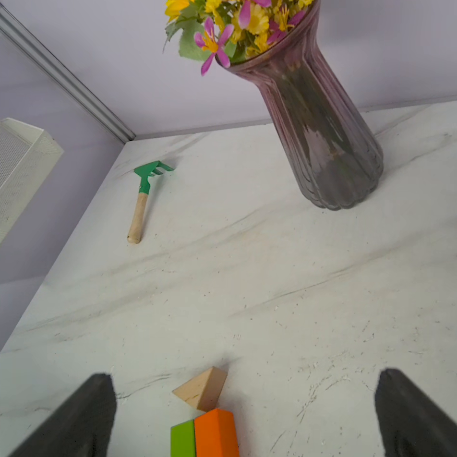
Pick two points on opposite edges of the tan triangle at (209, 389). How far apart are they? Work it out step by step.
Real size ≈ 4.4 cm
Endpoints: (187, 403), (225, 380)
Size in the image = sqrt((225 - 187)^2 + (403 - 380)^2) = 44 px
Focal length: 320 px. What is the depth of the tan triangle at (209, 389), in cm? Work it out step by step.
Distance = focal length * real size / size in the image = 320 * 4.4 / 44 = 32.0 cm
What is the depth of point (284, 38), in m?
0.237
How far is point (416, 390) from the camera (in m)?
0.082
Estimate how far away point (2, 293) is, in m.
0.688
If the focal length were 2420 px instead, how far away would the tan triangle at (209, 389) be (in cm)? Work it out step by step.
Distance = focal length * real size / size in the image = 2420 * 4.4 / 44 = 242.0 cm
